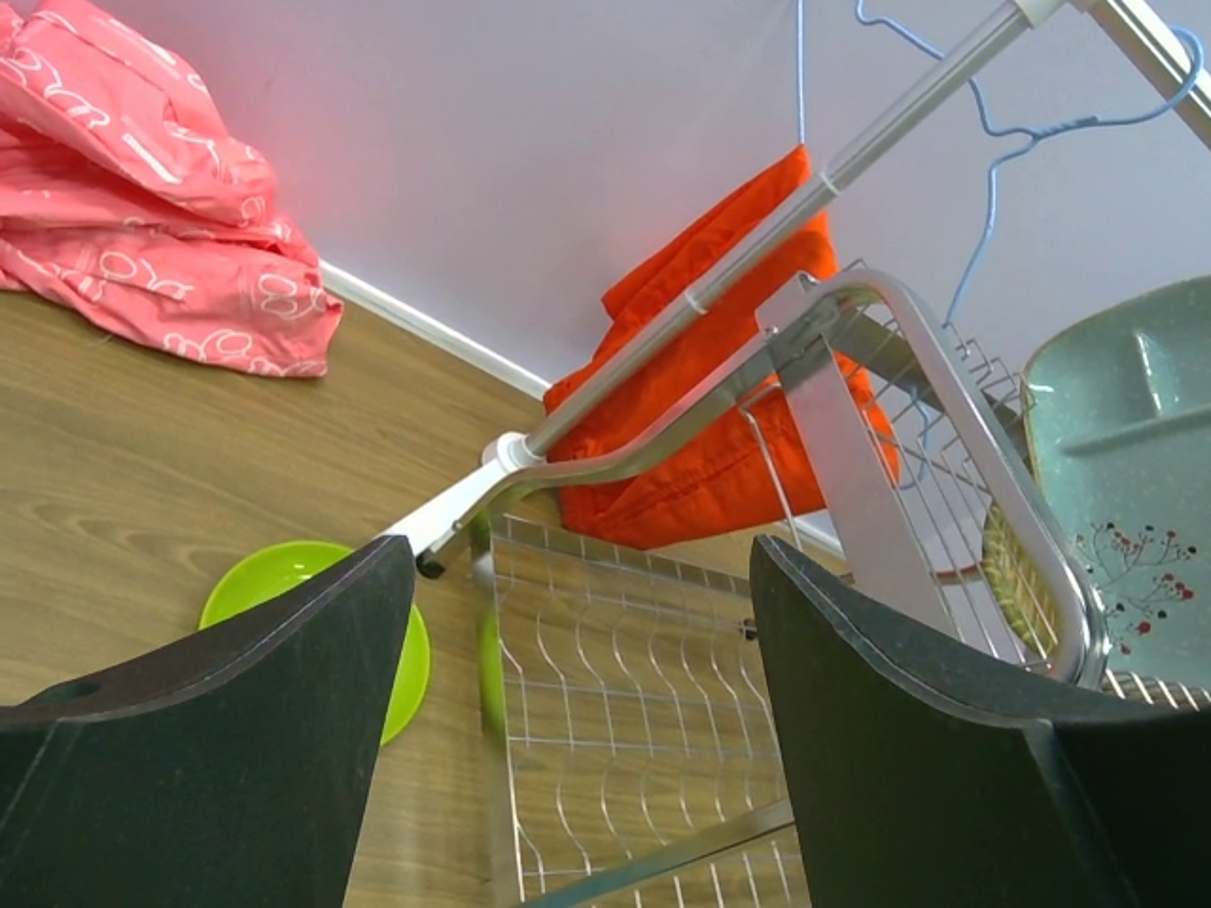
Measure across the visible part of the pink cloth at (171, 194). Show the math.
Real span ≈ 20.7 cm
Edges: (171, 53), (171, 352)
Span in the image = 352 - 53 = 299 px
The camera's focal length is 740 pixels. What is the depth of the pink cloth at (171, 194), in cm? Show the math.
Distance from the camera = focal length × real span / span in the image = 740 × 20.7 / 299 = 51.2 cm
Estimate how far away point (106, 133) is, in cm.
46.1
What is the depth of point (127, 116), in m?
0.471
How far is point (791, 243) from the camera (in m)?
0.537
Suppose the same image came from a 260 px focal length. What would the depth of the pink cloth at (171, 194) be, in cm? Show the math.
Distance from the camera = focal length × real span / span in the image = 260 × 20.7 / 299 = 18.0 cm
